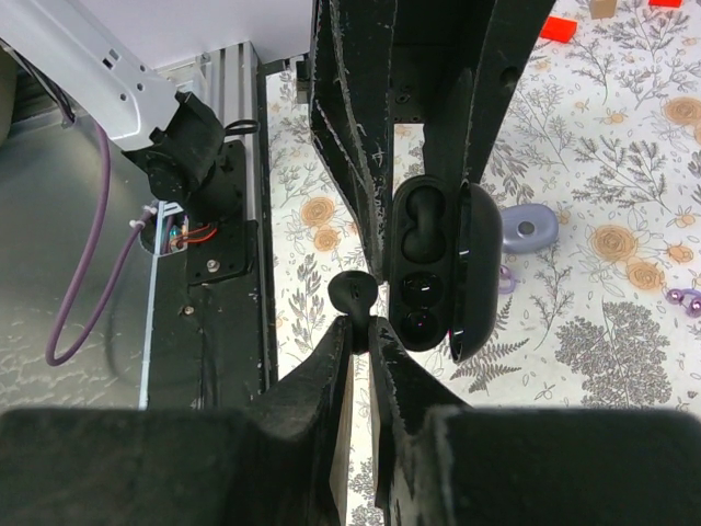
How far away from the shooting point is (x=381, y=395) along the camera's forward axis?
0.277 ft

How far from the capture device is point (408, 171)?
53.5cm

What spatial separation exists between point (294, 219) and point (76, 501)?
0.52 meters

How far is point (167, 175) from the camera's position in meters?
0.46

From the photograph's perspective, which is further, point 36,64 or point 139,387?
point 139,387

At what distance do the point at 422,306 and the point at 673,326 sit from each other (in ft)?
1.07

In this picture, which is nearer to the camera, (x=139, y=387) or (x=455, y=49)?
(x=455, y=49)

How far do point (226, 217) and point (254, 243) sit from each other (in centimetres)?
5.0

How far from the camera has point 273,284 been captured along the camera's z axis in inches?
20.12

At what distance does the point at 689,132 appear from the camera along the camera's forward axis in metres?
0.47

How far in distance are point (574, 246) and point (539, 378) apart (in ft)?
0.44

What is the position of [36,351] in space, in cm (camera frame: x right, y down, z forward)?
(-35.3, 9.9, 53.8)

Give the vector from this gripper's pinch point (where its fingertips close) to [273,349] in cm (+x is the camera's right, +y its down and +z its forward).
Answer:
(-8.0, 6.5, 32.4)

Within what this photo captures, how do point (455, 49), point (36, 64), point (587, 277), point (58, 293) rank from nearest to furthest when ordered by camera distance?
point (455, 49) < point (36, 64) < point (587, 277) < point (58, 293)

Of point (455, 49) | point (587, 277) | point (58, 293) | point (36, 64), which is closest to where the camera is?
point (455, 49)

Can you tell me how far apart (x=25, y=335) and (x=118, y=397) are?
0.17 m

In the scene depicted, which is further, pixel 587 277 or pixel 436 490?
pixel 587 277

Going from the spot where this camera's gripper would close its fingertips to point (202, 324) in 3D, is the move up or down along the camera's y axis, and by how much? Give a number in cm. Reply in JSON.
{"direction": "down", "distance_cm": 4.4}

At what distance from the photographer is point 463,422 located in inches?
1.28

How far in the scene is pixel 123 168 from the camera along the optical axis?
2.140 feet

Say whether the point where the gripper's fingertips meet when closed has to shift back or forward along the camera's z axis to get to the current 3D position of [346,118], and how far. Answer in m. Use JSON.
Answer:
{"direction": "forward", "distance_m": 0.037}

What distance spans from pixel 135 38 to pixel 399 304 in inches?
28.09

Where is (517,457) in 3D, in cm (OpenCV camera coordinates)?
(1.1, 1.3, 3.1)

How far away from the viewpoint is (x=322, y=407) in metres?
0.08

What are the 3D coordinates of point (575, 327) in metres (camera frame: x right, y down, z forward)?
(0.197, 0.056, 0.408)

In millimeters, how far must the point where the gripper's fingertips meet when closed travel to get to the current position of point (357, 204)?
67

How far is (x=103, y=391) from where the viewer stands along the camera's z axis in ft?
1.61
